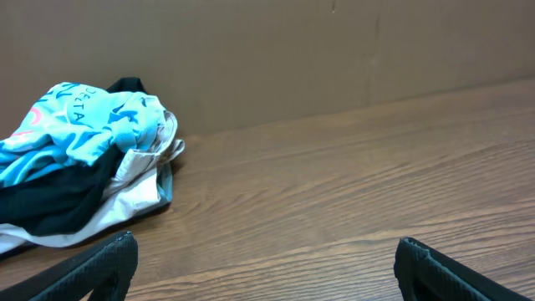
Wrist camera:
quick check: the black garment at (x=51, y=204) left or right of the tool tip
left

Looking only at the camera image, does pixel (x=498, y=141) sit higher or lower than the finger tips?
In the camera image, pixel (x=498, y=141) appears higher than the finger tips.

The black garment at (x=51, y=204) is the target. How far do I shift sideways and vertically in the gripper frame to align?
It's 9.9 in left and 4.7 in down.

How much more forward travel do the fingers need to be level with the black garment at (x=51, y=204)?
I'd say 7.1 in.

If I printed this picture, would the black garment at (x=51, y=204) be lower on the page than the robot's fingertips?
No.

